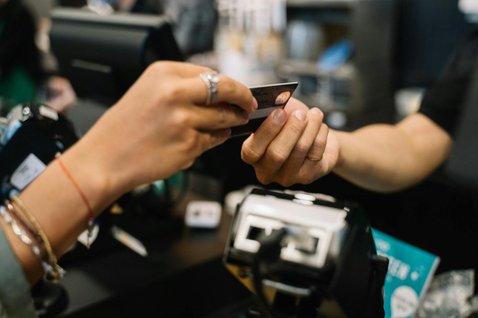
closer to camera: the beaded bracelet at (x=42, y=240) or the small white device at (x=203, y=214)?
beaded bracelet
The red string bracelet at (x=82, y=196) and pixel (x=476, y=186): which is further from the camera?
pixel (x=476, y=186)
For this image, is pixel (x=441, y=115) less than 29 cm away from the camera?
no
